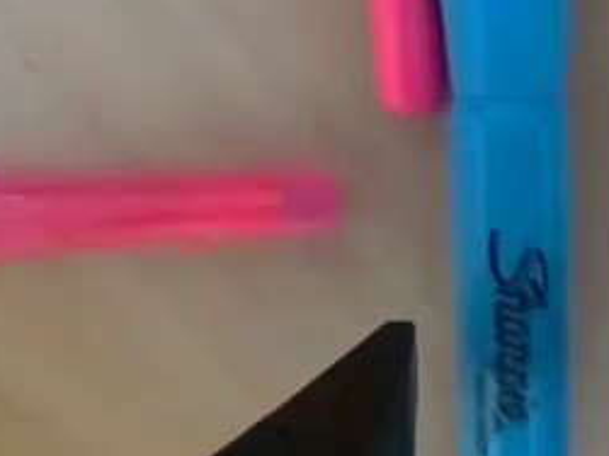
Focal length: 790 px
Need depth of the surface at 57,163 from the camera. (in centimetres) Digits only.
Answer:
13.0
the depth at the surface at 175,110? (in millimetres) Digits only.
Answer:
124
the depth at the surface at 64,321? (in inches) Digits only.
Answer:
5.4
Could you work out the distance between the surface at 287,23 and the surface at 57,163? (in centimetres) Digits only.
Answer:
4.2
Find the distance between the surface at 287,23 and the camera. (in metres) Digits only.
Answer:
0.117
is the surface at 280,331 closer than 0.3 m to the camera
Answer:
yes
